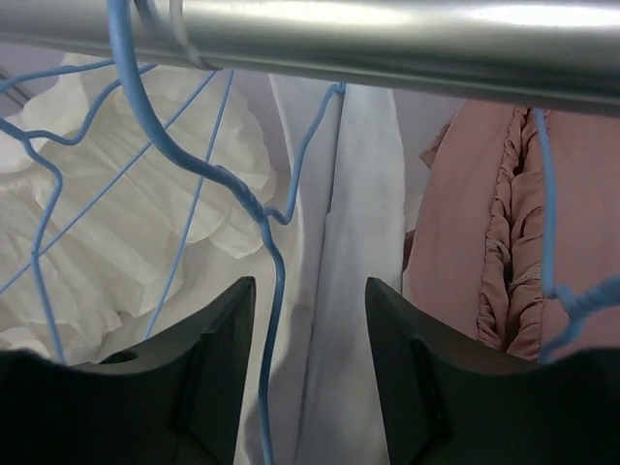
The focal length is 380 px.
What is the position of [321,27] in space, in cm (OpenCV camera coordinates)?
(0.1, -3.3, 6.0)

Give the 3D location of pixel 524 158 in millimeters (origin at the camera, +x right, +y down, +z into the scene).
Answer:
(126, -47, 225)

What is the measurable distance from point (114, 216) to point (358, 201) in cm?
34.3

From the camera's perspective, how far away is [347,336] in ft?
0.581

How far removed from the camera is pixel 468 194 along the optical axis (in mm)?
222

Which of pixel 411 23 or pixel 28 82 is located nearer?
pixel 411 23

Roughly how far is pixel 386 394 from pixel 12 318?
500 mm

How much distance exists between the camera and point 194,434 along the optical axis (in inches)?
2.88

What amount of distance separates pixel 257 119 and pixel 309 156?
0.298m

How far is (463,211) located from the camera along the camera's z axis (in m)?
0.220

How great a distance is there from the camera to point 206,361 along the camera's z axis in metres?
0.081

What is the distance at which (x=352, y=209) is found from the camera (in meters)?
0.193

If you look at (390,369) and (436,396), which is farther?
(390,369)

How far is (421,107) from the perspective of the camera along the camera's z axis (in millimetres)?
452

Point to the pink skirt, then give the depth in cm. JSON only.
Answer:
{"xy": [465, 252], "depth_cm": 20.7}

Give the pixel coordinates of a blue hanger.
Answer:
(263,228)

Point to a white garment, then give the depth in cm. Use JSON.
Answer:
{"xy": [354, 291], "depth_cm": 18.3}

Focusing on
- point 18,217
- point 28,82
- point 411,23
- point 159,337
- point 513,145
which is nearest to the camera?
point 411,23

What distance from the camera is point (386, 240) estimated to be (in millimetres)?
191
